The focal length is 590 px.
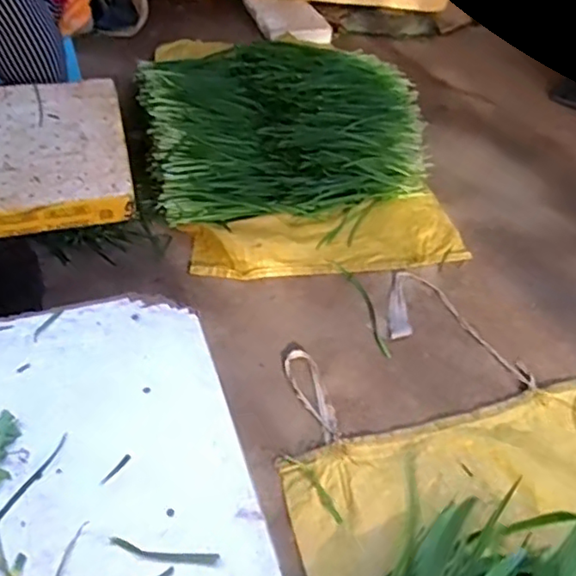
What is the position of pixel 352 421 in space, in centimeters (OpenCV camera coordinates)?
(9.7, 20.2, 89.4)

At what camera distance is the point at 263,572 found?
487 mm

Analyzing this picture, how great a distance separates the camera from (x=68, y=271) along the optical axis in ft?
3.558

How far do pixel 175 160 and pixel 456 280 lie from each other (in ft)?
1.993

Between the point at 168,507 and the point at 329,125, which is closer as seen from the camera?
the point at 168,507

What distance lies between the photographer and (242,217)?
1189mm

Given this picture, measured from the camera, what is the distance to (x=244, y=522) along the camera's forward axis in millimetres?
516

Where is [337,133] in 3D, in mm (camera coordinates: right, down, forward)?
(106, -331, 1268)

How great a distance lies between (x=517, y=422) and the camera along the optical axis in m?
0.897

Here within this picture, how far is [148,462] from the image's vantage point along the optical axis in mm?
547

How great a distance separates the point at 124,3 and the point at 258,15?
396 mm

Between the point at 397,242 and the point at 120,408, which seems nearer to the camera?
the point at 120,408

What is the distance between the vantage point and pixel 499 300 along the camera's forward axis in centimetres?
107.6

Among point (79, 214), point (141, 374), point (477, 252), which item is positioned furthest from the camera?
point (477, 252)

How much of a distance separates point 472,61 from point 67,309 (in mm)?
1486

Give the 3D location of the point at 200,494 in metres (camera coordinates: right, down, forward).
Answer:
(-0.078, 0.185, 0.528)

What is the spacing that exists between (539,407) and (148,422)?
2.064 feet

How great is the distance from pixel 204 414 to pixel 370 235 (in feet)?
2.282

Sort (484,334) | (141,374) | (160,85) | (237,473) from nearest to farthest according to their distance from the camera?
1. (237,473)
2. (141,374)
3. (484,334)
4. (160,85)

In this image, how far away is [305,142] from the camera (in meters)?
1.244

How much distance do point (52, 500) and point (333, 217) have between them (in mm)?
829

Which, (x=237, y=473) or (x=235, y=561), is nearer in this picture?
(x=235, y=561)

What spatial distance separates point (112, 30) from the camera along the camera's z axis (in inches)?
68.17
